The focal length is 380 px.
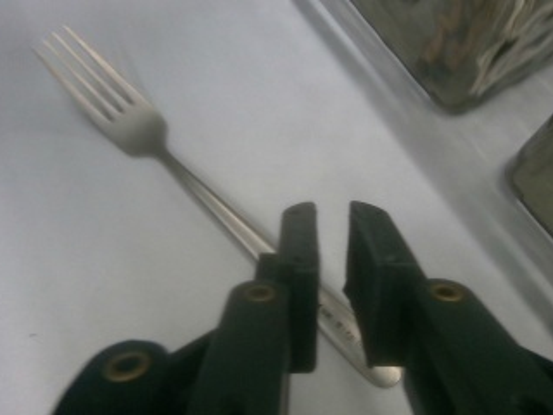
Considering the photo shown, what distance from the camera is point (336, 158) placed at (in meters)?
0.15

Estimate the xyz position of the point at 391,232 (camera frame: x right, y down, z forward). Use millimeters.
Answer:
(27, 6, 86)

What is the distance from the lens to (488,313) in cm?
6.1

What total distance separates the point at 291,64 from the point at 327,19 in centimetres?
3.1

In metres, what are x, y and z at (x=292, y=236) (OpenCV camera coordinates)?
(0.004, 0.007, 0.086)

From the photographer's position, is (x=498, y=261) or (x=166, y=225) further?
(x=166, y=225)

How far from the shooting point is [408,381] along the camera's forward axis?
72mm

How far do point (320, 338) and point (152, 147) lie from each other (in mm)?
106

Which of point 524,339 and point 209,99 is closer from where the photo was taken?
point 524,339

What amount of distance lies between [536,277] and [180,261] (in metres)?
0.13

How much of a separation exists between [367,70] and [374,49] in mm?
12

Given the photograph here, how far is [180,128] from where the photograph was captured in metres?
0.17

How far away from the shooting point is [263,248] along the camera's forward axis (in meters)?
0.15

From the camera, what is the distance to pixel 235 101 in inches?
6.73

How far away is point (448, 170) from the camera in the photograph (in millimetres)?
147

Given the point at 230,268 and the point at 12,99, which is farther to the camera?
the point at 12,99

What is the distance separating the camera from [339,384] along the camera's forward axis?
127 millimetres

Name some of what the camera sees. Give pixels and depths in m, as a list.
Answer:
- fork (106, 104): 0.178 m
